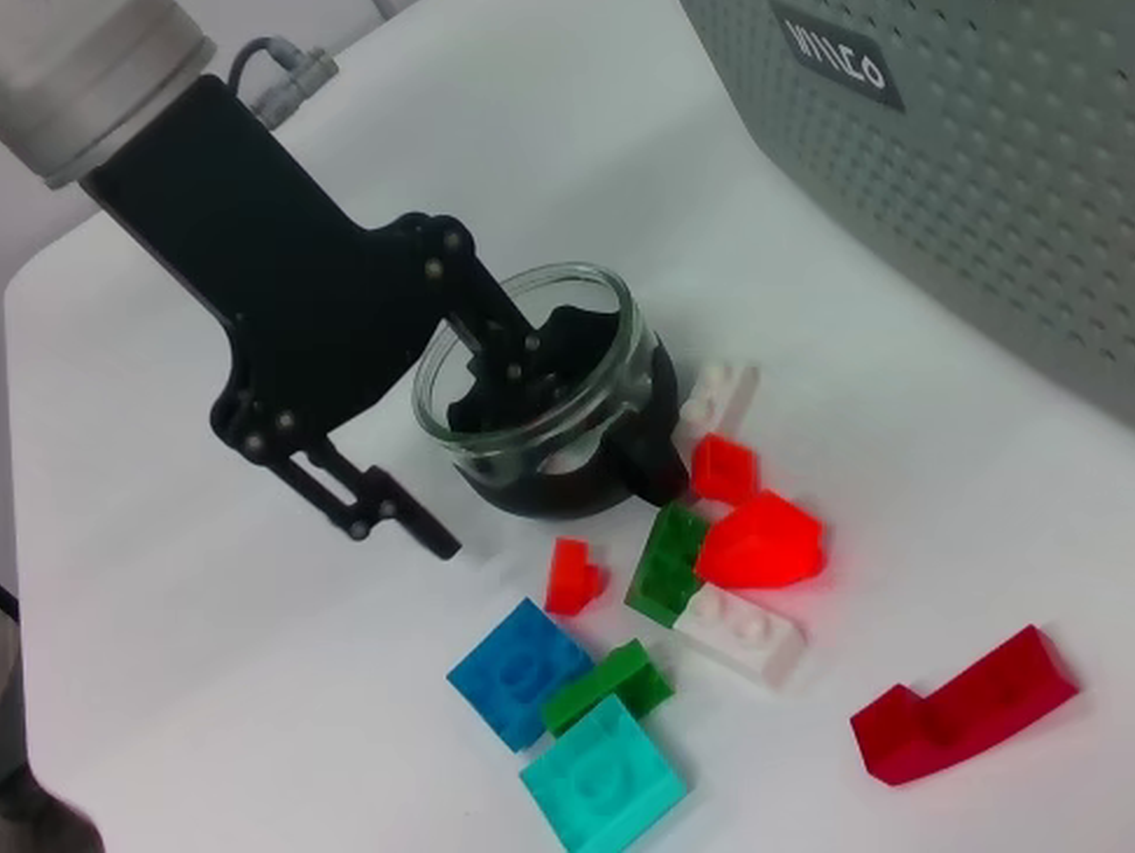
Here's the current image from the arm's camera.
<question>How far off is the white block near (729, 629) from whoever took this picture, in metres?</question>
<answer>The depth is 0.369 m.</answer>
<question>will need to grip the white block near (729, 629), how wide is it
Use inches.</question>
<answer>Best guess: 0.6 in.</answer>
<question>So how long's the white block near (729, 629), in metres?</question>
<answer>close to 0.033 m</answer>
